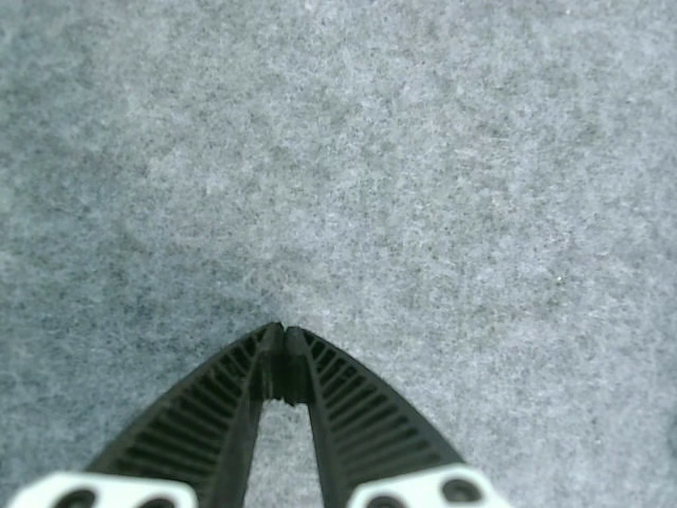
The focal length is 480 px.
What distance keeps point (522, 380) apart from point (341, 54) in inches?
4.40

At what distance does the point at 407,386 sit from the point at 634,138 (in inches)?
4.21

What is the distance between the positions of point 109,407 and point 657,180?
0.177 meters

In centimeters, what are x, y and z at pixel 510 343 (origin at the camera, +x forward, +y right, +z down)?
(14.2, 5.3, 2.8)

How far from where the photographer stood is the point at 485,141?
0.490 ft

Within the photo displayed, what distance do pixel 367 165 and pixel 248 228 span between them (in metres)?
0.040

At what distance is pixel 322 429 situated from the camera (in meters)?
0.090

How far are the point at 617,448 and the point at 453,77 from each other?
0.397ft

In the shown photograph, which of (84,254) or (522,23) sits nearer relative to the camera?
(84,254)

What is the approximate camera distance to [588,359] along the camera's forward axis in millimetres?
143

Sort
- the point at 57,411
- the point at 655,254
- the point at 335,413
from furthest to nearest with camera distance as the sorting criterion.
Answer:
the point at 655,254 > the point at 57,411 > the point at 335,413

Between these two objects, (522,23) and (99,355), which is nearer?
(99,355)

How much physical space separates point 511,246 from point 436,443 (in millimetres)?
79

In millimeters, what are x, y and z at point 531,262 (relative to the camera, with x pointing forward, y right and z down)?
(145, 60, 4)

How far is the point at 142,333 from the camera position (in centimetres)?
13.3

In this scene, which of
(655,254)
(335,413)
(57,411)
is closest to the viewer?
(335,413)

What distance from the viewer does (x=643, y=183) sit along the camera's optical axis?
5.99 inches

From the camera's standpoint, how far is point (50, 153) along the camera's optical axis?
5.38 inches

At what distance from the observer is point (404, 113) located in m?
0.148

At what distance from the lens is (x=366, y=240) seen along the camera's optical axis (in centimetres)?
14.2

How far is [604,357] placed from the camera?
0.471 ft

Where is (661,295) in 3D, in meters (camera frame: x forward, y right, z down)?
(0.148, 0.101, 0.014)
